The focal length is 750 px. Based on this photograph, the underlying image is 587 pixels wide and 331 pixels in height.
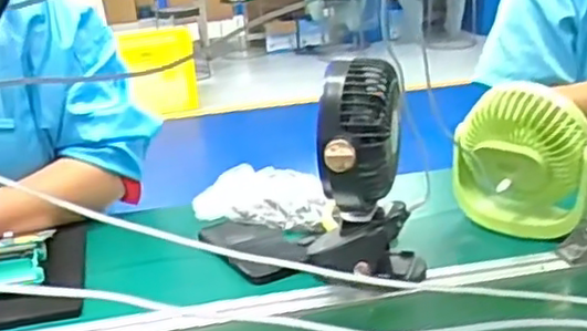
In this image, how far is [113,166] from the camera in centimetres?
99.9

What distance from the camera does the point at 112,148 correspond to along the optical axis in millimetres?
996

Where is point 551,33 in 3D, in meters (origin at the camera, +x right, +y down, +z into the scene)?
(0.404, -0.206, 1.208)

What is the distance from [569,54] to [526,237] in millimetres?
421

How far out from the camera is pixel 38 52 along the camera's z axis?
3.272ft

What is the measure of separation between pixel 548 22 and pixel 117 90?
0.68 metres

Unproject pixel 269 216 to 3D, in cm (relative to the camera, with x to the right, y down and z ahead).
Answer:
(-3.2, 6.6, 97.0)

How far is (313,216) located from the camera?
952 mm

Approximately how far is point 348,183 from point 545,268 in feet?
0.86

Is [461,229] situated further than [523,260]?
Yes

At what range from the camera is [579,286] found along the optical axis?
886 millimetres

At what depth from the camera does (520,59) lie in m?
1.24

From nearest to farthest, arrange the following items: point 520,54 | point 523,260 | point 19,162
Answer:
point 523,260 < point 19,162 < point 520,54

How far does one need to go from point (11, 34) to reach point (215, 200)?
34.5cm

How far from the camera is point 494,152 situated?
885 millimetres

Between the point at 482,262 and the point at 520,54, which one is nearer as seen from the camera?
the point at 482,262

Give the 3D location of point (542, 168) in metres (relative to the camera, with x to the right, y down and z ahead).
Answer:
(0.280, 0.004, 0.858)

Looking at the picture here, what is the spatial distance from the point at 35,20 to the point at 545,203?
2.253 ft

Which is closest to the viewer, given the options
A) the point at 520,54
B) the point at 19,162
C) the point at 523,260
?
the point at 523,260

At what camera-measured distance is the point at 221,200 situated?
3.306ft

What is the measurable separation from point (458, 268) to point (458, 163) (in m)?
0.13

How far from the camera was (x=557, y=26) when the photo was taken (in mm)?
1203

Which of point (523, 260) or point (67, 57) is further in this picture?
point (67, 57)
